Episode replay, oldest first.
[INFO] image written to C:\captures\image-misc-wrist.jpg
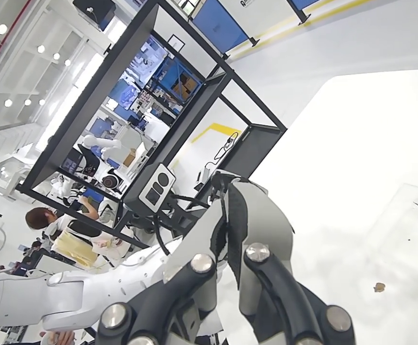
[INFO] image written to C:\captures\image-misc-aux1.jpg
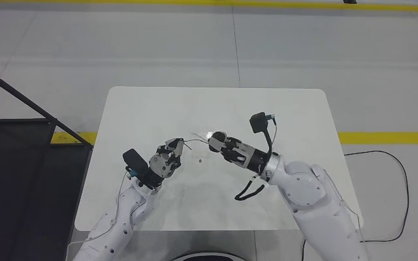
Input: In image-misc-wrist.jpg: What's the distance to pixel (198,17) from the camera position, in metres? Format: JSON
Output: {"estimate_m": 4.63}
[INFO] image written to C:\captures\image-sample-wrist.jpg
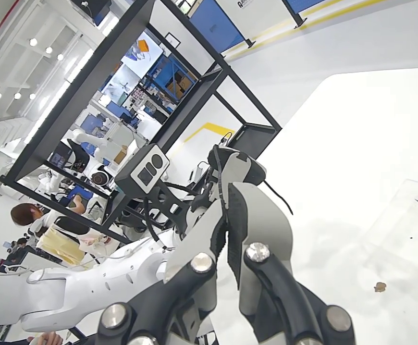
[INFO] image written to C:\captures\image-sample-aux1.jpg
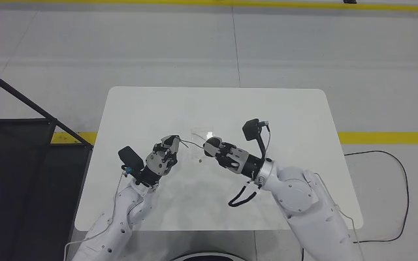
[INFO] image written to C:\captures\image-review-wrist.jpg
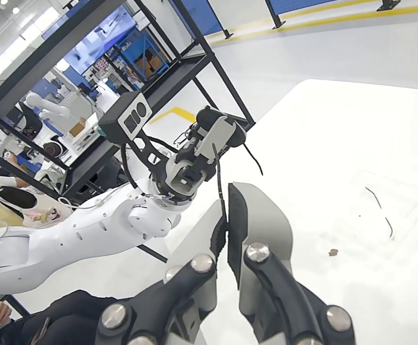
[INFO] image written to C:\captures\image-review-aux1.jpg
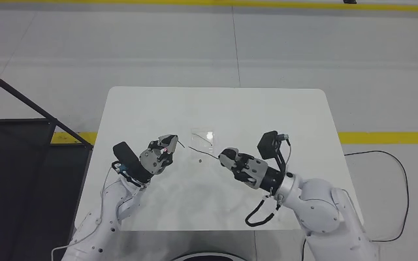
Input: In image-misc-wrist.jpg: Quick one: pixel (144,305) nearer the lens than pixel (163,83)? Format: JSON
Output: {"estimate": true}
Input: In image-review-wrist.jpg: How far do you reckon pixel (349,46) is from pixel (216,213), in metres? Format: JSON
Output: {"estimate_m": 2.38}
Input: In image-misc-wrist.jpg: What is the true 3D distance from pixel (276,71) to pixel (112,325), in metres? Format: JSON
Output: {"estimate_m": 3.12}
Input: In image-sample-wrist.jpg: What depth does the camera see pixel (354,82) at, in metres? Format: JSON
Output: {"estimate_m": 0.50}
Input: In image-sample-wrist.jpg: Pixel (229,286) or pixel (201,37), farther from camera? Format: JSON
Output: {"estimate": "pixel (201,37)"}
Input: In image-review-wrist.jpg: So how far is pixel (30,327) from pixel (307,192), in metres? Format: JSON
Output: {"estimate_m": 1.06}
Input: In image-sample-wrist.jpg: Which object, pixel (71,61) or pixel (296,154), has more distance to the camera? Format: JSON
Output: {"estimate": "pixel (71,61)"}
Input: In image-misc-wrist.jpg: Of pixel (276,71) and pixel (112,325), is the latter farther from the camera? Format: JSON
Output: {"estimate": false}
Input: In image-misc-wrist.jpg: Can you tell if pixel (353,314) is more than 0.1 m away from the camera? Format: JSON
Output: {"estimate": true}
